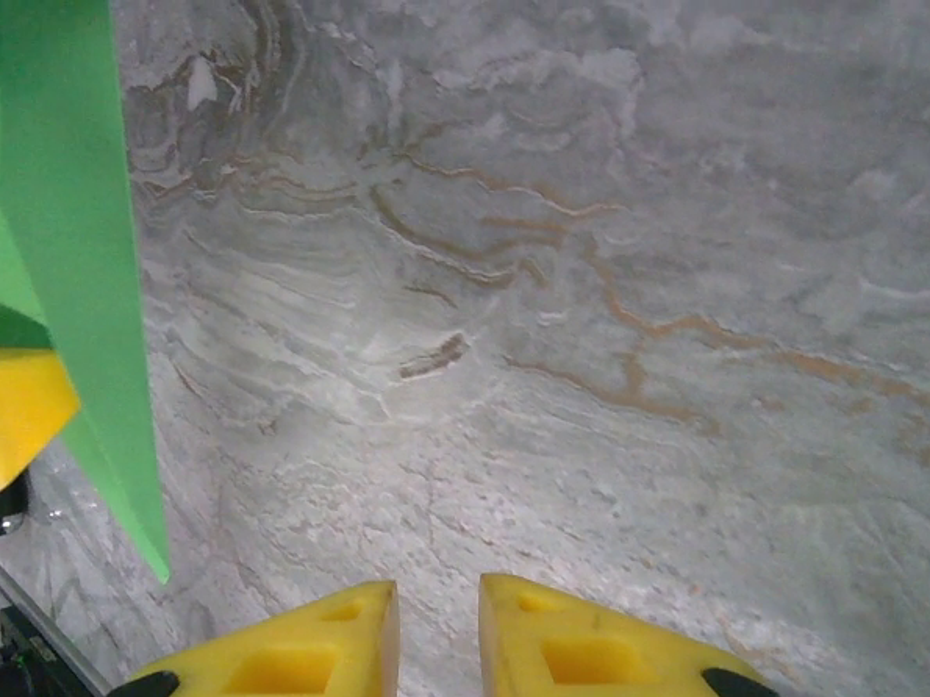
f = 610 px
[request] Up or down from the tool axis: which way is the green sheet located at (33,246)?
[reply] up
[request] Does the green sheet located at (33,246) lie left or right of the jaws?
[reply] left
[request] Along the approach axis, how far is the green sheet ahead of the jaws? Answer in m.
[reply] 0.082 m
